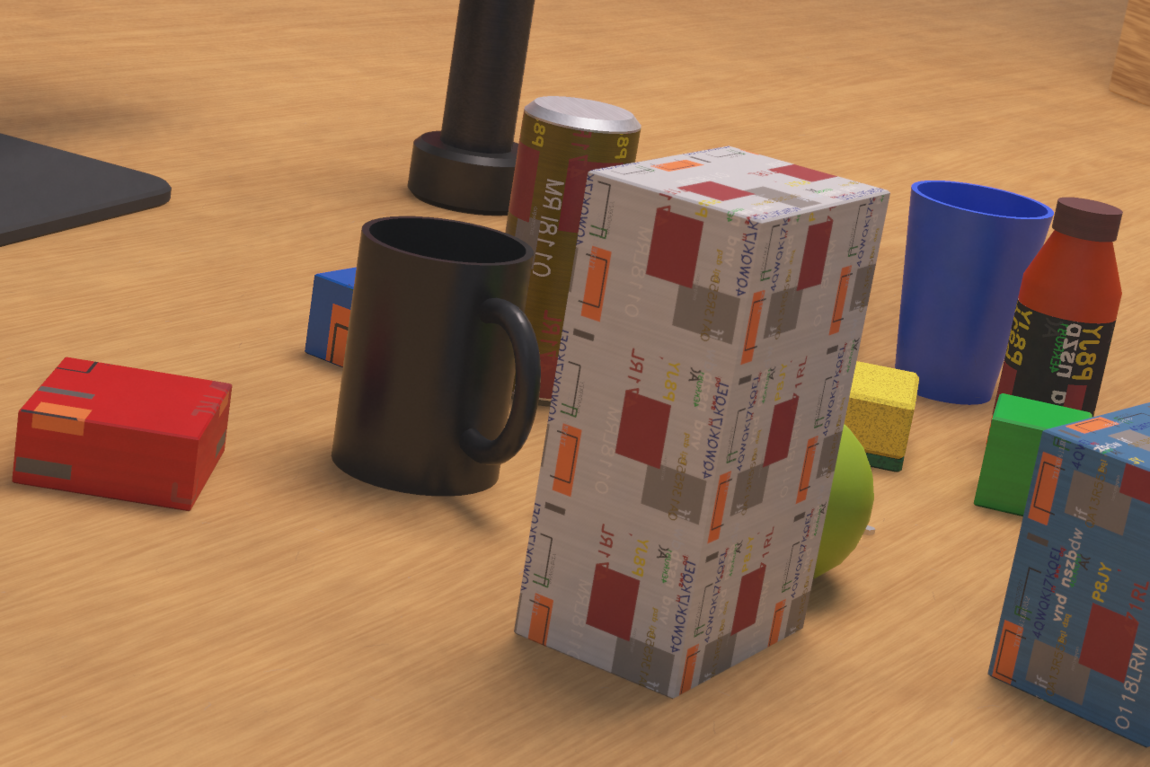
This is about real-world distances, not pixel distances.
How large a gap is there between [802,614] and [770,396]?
0.114 m

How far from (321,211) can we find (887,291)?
33.2 cm

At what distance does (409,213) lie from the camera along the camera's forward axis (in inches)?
54.94

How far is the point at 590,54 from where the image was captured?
203.0 centimetres

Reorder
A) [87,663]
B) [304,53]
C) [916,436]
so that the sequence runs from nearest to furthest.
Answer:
[87,663] < [916,436] < [304,53]

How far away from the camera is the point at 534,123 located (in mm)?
1056

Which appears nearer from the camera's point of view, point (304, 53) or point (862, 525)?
point (862, 525)

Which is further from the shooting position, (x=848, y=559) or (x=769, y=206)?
(x=848, y=559)

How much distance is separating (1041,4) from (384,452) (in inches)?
82.91

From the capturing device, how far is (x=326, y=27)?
6.405ft

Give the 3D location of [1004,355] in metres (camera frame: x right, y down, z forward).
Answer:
(0.215, -0.014, 1.200)

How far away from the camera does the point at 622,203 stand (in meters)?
0.782

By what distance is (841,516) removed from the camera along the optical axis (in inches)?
35.11

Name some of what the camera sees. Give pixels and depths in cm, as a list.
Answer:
- bottle [1066, 310]: 109.2 cm

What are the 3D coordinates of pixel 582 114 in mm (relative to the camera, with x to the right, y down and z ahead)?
(3, -119, 1055)

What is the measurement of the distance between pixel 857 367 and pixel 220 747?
47.2cm

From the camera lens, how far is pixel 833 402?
2.770 ft

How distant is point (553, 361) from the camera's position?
3.536 feet
